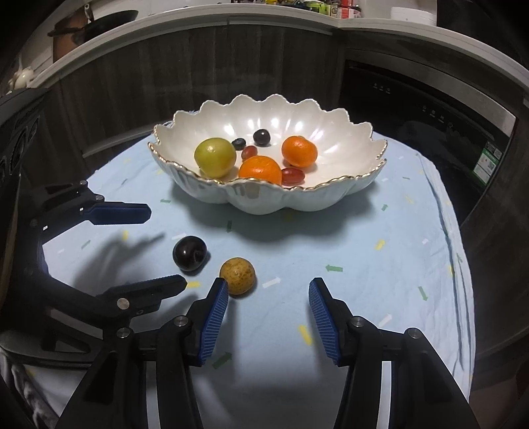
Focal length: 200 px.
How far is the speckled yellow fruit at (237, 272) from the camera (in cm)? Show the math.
Physical size ~ 2.5 cm
Endpoints: (229, 259), (247, 290)
Apparent size = sqrt((247 - 229)**2 + (290 - 259)**2) = 36 px
Depth = focal length * physical size / apparent size = 200 * 2.5 / 36 = 13.9 cm
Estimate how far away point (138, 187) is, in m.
0.229
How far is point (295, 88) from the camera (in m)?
0.585
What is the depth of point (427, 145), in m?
0.345
